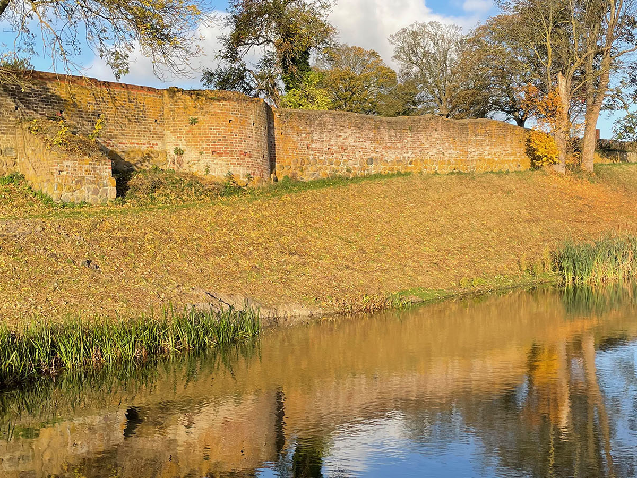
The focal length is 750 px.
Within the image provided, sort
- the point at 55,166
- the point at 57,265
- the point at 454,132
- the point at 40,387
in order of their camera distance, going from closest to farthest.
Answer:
the point at 40,387 < the point at 57,265 < the point at 55,166 < the point at 454,132

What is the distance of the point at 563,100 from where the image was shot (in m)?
29.0

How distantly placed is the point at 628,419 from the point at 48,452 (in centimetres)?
610

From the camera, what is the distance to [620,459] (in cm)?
684

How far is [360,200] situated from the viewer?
71.4 feet

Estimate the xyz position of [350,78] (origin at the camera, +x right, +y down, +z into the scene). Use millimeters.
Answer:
(1816, -9165, 43060)

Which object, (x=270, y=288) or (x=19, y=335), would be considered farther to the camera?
(x=270, y=288)

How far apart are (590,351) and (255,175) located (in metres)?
12.3

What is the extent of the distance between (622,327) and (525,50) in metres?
20.0

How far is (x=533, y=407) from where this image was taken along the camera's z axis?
8596mm

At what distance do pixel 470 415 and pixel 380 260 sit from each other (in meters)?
9.20

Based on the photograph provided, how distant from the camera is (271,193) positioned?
2099 cm

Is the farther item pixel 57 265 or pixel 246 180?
pixel 246 180

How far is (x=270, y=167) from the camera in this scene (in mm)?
22886

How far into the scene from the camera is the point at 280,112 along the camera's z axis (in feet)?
77.5

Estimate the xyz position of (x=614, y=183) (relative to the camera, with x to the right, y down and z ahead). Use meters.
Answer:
(11.56, -2.17, 28.64)

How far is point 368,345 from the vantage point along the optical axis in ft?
39.8

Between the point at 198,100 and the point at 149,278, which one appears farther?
the point at 198,100

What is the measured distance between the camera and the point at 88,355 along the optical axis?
10.8 m

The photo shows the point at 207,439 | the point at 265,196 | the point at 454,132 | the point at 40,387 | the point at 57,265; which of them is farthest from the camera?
the point at 454,132

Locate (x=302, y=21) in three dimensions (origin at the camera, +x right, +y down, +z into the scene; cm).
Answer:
(-59, -843, 2942)

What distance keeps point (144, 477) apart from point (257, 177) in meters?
15.1

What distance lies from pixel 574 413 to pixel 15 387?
22.8 ft
